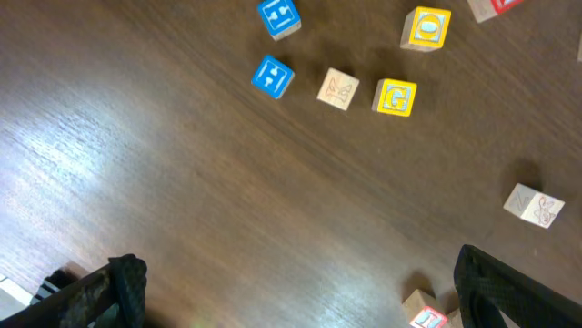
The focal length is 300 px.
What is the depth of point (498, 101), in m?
0.30
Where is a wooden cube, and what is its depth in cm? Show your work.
Location: (340, 85)
Edges: (331, 104), (344, 74)
Span in the image = √((344 − 331)² + (104 − 74)²) = 33 px
Real span ≈ 3.0 cm
Distance from the camera = focal length × real span / span in the image = 300 × 3.0 / 33 = 27.3 cm
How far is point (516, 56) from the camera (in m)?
0.29
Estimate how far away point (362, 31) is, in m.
0.29
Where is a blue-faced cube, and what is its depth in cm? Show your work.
Location: (274, 76)
Edges: (259, 68), (287, 86)
Span in the image = √((287 − 259)² + (86 − 68)²) = 33 px
Real span ≈ 3.2 cm
Distance from the camera = focal length × real span / span in the image = 300 × 3.2 / 33 = 29.1 cm
